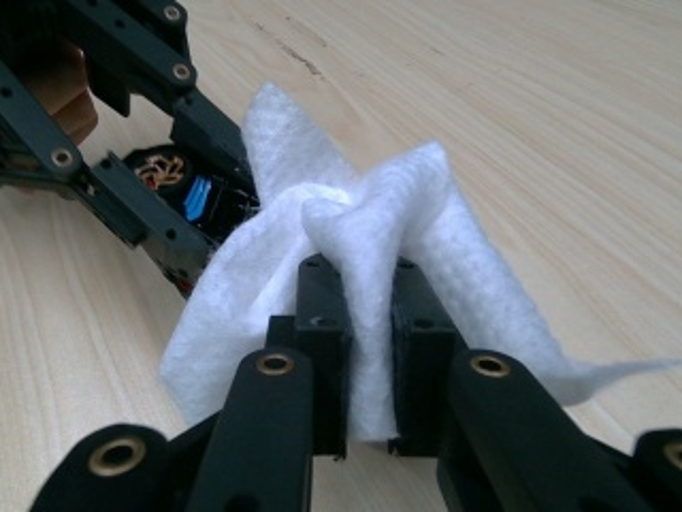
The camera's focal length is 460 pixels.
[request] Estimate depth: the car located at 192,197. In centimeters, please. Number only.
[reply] 14.5
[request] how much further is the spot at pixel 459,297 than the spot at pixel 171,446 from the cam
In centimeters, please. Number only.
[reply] 4.2
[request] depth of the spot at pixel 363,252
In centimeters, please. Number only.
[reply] 8.4
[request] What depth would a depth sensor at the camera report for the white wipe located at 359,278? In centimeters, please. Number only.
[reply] 8.3
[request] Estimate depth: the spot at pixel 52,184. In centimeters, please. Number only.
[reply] 12.6
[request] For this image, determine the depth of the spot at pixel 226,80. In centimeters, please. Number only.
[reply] 30.8
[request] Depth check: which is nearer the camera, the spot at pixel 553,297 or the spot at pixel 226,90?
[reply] spot at pixel 553,297
